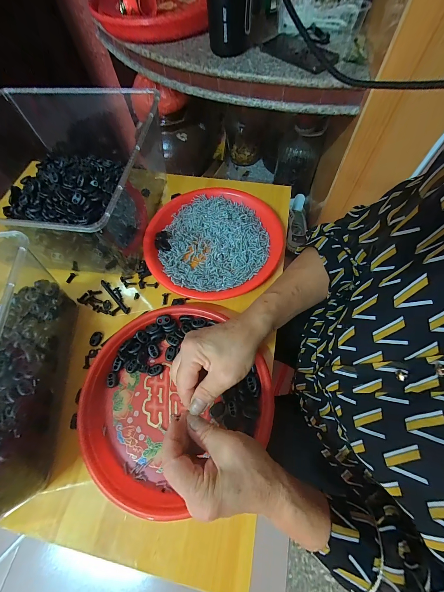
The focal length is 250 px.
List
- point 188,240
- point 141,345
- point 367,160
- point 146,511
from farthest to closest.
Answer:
point 367,160
point 188,240
point 141,345
point 146,511

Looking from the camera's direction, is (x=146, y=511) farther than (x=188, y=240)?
No

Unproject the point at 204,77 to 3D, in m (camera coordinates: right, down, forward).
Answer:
(-0.039, -0.490, 0.551)

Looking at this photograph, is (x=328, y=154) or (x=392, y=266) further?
(x=328, y=154)

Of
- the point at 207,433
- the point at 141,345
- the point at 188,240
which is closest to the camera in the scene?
the point at 207,433

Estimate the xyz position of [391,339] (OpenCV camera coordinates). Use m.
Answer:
(0.143, 0.037, 0.207)

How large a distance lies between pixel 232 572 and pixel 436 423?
0.268m

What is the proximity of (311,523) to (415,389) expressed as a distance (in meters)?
0.141

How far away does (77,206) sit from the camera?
0.408 meters

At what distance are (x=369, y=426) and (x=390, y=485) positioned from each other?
40 millimetres

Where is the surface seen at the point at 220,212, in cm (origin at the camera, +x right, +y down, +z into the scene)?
(-0.3, -14.7, 43.0)

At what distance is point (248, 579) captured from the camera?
0.261 meters

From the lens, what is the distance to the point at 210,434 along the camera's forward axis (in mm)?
226

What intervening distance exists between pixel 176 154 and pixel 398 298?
3.272 ft

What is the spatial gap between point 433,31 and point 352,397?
629 millimetres

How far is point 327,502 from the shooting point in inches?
8.91

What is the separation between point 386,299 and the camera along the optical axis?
20.7 centimetres

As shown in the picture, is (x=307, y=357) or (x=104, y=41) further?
(x=104, y=41)

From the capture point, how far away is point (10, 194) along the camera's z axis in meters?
0.444

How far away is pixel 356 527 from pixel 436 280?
221 mm

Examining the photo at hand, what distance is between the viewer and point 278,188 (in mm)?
516

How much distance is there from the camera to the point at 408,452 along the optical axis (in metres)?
0.178

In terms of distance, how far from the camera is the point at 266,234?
0.427 meters
